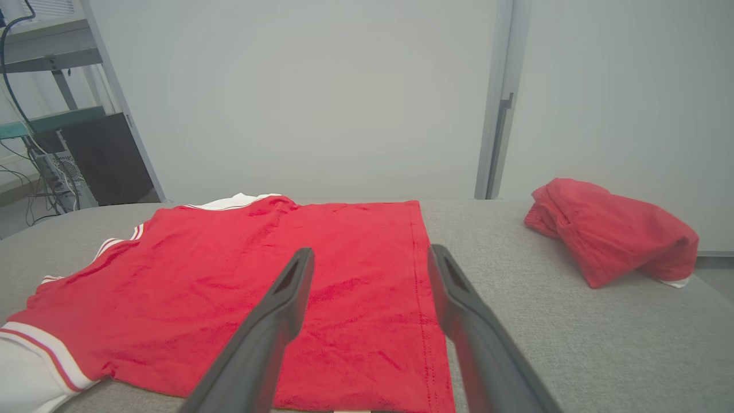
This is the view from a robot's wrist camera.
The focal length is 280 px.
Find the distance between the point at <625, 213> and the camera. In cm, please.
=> 28.0 cm
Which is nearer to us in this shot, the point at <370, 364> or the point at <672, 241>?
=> The point at <370, 364>
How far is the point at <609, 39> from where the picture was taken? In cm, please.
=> 56.4 cm
